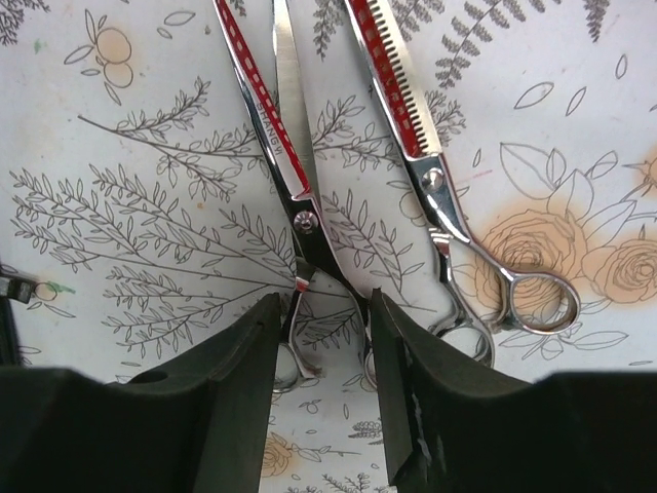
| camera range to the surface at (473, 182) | 13 centimetres |
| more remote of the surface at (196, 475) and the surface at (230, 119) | The surface at (230, 119) |
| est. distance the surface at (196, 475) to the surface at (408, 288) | 10 centimetres |
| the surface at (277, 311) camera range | 13 centimetres |
